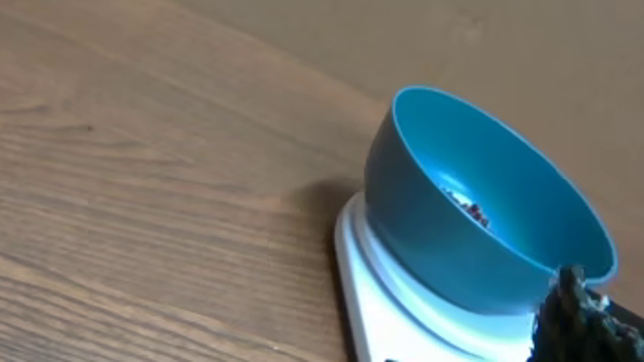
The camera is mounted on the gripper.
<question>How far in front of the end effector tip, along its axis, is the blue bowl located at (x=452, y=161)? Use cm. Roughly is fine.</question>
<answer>In the pointing direction, the distance still to close between the jaws and the blue bowl located at (x=452, y=161) is 32 cm.</answer>
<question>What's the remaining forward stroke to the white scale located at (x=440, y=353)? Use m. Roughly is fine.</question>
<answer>Projected onto the approach axis, the distance from the fingertips to the white scale located at (x=440, y=353) comes to 0.17 m.</answer>
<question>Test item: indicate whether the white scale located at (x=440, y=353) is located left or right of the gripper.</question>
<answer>The white scale located at (x=440, y=353) lies to the gripper's right.</answer>
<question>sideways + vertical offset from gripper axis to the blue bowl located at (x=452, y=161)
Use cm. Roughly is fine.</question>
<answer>To center the blue bowl located at (x=452, y=161) on the tool axis, the gripper moves 14 cm right and 17 cm down.</answer>
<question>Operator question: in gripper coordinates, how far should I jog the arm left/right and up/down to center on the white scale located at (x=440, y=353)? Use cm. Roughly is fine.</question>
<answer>To center the white scale located at (x=440, y=353) on the tool axis, the gripper moves 10 cm right and 21 cm down.</answer>
